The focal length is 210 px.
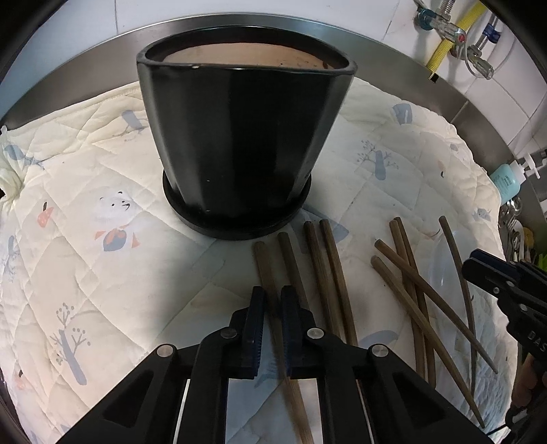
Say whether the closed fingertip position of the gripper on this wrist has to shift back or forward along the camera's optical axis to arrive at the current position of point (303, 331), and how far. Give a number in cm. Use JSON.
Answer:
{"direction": "back", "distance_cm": 4.9}

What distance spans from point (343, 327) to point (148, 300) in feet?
0.421

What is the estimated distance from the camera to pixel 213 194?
103 millimetres

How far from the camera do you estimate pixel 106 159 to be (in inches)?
5.87

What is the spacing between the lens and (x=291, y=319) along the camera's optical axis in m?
0.089

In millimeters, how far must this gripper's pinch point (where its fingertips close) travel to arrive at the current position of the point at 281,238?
37

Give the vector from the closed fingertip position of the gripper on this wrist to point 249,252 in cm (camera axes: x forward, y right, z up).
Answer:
(0.8, -1.6, 2.5)

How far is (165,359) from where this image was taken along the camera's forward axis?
0.198ft

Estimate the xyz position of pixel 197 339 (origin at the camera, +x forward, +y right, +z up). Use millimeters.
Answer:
(110, -46, -61)

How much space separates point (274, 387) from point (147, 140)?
23.2cm

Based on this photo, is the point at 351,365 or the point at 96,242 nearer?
the point at 351,365

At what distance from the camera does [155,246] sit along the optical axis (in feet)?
0.421

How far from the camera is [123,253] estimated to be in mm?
121

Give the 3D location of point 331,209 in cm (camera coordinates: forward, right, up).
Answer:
(16.4, 4.6, 2.2)

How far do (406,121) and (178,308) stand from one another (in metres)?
0.365

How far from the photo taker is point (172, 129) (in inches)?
2.67

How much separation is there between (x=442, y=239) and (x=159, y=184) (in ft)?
0.913

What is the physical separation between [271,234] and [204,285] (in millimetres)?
57

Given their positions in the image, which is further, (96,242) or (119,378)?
(96,242)

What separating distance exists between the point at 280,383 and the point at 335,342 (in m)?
0.062

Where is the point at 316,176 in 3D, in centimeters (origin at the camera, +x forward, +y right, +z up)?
(17.5, 3.7, 5.2)

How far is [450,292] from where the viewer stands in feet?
0.489

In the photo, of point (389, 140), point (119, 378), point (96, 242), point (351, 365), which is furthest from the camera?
point (389, 140)

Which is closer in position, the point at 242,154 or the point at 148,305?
the point at 242,154

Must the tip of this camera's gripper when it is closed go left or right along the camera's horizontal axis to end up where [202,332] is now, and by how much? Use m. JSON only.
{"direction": "left", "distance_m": 0.043}

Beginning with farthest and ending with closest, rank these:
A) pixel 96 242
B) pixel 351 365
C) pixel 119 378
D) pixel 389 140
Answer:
pixel 389 140 > pixel 96 242 > pixel 119 378 > pixel 351 365

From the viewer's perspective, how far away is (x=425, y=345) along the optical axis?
4.86 inches
